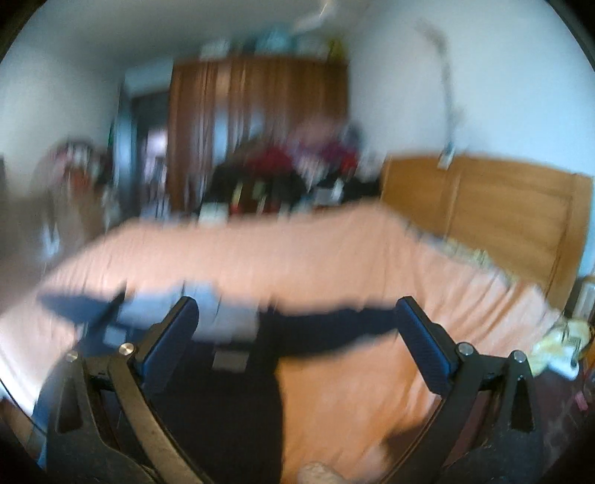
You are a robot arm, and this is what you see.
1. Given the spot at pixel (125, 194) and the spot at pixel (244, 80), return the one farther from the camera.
spot at pixel (125, 194)
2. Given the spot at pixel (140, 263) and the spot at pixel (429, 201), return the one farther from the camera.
spot at pixel (429, 201)
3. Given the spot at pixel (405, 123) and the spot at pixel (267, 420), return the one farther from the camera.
spot at pixel (405, 123)
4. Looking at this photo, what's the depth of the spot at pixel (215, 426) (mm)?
271
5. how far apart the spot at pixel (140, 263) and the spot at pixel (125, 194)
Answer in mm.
2066
